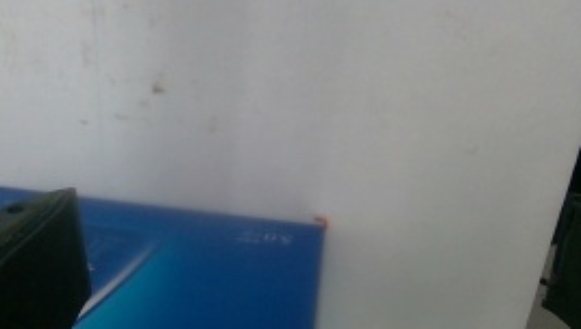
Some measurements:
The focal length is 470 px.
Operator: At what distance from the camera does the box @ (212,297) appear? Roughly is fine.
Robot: about 22 cm
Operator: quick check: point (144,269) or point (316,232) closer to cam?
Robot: point (144,269)
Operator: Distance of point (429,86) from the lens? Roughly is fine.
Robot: about 28 cm
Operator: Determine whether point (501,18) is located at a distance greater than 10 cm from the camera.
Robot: yes
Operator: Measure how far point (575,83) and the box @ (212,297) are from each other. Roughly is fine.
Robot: about 23 cm
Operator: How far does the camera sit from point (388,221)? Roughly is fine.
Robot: about 31 cm
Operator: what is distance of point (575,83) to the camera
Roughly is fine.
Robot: about 28 cm
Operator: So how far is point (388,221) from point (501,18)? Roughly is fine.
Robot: about 13 cm
